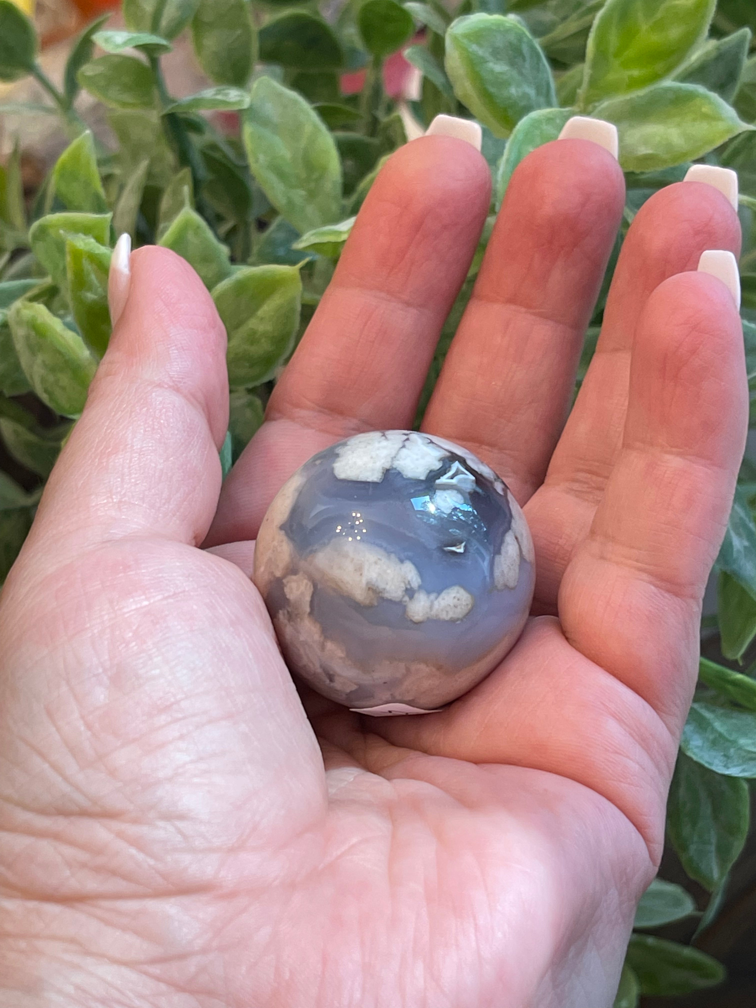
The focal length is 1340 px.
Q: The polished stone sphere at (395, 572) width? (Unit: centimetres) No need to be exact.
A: 4
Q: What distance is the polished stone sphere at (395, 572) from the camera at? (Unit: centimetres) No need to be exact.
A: 18
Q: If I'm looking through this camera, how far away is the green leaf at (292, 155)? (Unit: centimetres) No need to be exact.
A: 21
